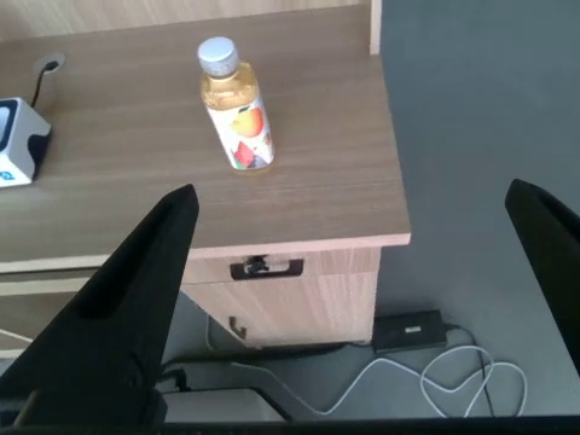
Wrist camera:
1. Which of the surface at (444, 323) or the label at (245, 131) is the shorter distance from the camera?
the label at (245, 131)
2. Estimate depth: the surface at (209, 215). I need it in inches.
approx. 20.3 in
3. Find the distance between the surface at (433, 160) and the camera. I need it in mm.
approx. 1381 mm
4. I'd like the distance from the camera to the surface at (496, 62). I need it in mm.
approx. 1576 mm
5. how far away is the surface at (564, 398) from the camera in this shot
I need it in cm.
approx. 96.1 cm
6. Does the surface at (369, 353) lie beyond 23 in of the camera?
yes
